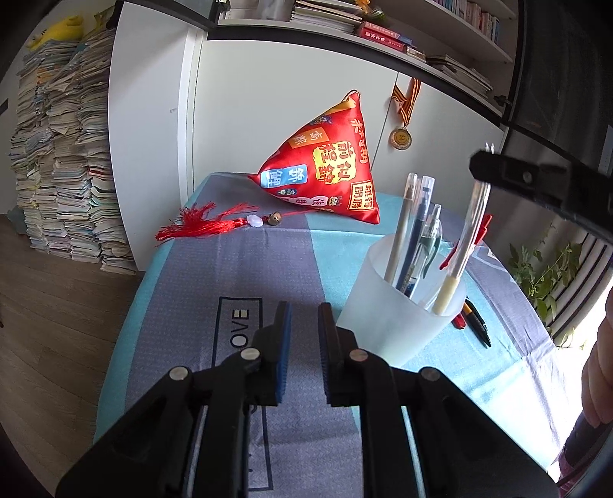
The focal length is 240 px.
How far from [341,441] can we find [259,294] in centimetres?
14.6

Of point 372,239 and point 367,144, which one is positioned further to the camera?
point 367,144

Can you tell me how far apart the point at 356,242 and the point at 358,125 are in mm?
166

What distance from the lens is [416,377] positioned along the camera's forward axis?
0.066 meters

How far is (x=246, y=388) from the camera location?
61 mm

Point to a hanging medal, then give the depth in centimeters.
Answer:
(401, 138), 58.1 centimeters

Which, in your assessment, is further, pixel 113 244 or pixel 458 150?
pixel 113 244

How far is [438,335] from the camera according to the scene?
8.26 inches

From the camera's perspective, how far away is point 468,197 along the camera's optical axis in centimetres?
75.2

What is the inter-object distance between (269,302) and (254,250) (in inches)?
2.89

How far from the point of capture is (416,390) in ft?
0.199

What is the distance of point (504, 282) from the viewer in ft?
1.019

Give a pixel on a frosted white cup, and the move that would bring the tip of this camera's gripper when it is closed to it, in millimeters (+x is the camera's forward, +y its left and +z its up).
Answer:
[399, 307], offset (-13, -49, 4)

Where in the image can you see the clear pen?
(466, 238)

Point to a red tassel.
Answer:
[207, 224]

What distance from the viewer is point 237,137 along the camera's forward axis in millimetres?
550

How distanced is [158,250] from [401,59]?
72.1 centimetres

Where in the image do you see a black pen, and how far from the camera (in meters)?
(475,320), 0.223 meters

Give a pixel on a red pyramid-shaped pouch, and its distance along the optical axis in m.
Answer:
[330,169], 0.284 m

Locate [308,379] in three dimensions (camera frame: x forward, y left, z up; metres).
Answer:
(0.156, -0.001, -0.096)

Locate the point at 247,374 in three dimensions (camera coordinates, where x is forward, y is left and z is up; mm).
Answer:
(66, 19, -40)

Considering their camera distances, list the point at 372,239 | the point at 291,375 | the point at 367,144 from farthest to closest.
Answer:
1. the point at 367,144
2. the point at 372,239
3. the point at 291,375

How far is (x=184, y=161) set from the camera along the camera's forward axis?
541mm
